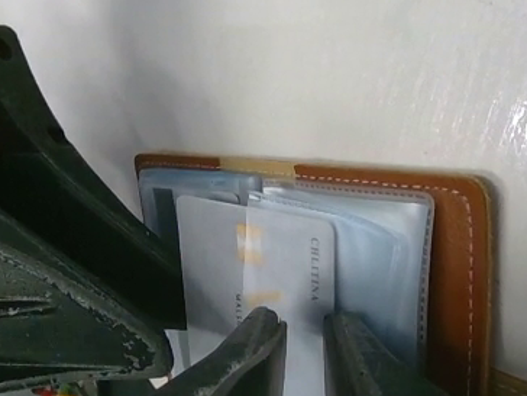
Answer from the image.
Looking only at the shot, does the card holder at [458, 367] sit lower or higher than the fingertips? lower
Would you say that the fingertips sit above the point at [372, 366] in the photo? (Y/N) Y
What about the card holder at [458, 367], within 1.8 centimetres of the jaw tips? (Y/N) N
